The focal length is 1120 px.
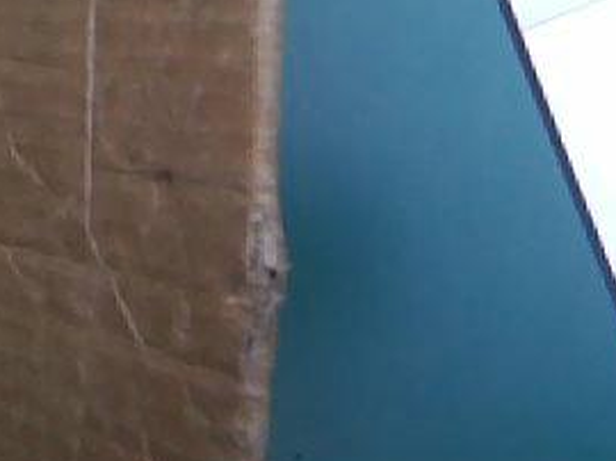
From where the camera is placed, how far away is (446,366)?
25.4 centimetres

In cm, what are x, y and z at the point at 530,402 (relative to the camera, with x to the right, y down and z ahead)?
(5.0, 3.8, 25.7)

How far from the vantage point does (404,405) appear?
0.254 m

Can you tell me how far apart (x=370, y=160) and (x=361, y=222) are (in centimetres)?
1.4

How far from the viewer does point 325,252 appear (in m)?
0.248

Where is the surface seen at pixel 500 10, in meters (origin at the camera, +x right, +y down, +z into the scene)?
(0.043, -0.049, 0.248)

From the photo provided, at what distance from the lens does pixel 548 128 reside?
0.252 m

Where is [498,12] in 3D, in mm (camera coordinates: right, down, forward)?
(43, -48, 248)

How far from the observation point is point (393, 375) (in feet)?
0.829

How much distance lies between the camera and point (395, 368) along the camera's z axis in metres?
0.253

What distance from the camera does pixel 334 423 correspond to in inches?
9.92

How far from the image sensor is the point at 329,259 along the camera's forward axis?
0.248 meters

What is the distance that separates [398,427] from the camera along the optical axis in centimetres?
25.4
